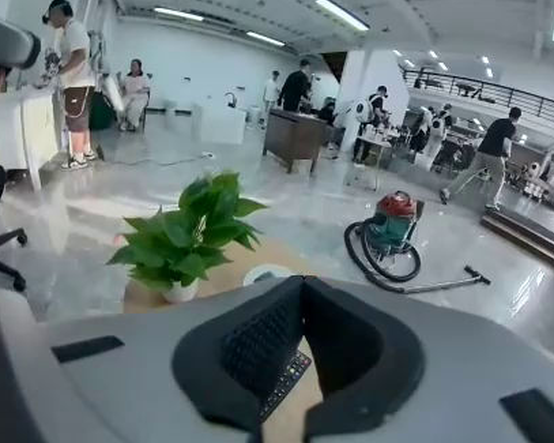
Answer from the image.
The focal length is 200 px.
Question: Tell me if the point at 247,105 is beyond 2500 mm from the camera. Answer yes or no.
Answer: Yes

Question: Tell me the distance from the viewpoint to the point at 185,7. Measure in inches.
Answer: It's roughly 118.7 in from the lens.

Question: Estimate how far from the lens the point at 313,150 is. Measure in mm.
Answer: 2600 mm or so.

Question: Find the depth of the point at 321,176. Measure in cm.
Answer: Around 277.8 cm.

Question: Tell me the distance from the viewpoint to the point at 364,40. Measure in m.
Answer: I'd estimate 3.263 m.

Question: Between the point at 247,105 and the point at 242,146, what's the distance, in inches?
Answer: I get 121.5 in.

